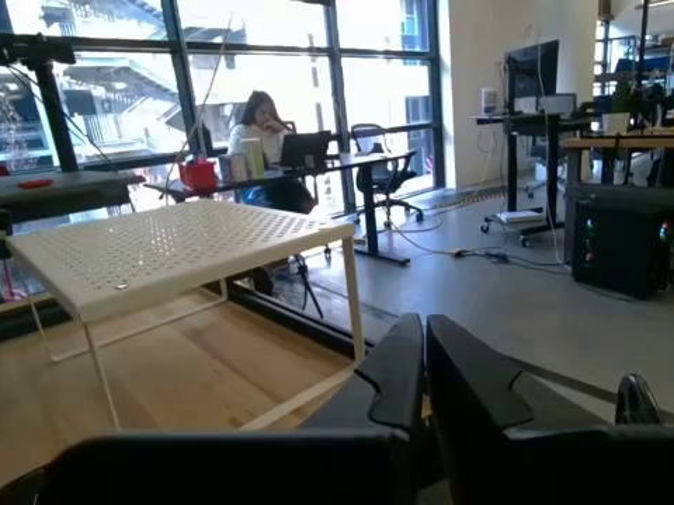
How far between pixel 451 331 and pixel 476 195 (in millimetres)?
4957

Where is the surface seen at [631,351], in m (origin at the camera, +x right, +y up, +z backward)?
(1.312, -0.443, -1.903)

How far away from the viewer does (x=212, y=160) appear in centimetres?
252.6

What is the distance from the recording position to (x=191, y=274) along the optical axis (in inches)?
13.00

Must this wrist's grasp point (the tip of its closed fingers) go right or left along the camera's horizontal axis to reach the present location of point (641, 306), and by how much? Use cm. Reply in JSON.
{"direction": "right", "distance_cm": 160.6}

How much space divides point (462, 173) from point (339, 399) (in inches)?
196.37

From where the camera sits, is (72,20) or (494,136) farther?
(494,136)

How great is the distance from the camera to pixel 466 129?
472.7cm

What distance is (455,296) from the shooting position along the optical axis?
2.67 m

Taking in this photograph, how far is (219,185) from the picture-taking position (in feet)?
8.17

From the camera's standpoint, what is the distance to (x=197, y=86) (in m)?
3.45

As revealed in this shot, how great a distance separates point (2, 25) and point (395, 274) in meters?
2.78

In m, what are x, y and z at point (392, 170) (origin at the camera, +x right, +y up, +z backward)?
(0.489, 0.712, -3.938)

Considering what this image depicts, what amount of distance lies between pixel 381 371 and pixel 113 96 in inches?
142.61

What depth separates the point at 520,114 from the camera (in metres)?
3.17

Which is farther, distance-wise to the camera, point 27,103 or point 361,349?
point 27,103

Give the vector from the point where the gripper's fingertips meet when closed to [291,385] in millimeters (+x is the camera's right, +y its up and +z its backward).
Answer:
(-66, -114, -355)

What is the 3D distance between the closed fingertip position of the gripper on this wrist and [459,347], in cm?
2.5

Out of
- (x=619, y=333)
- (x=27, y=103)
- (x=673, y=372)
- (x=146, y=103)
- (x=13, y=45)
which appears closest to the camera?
(x=13, y=45)

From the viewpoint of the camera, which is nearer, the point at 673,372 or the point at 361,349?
the point at 361,349

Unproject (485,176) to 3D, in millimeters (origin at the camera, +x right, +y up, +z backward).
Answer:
(1656, 854, -4951)

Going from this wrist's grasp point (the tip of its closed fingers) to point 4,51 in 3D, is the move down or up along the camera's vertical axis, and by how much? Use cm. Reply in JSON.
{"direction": "up", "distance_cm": 54.8}

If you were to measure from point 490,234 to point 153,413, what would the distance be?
3.53 meters

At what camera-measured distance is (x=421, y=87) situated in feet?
15.09

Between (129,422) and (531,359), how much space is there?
1864 millimetres

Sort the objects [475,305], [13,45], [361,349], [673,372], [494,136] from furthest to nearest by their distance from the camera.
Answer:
[494,136] → [475,305] → [673,372] → [13,45] → [361,349]

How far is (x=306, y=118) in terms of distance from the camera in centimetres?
391.6
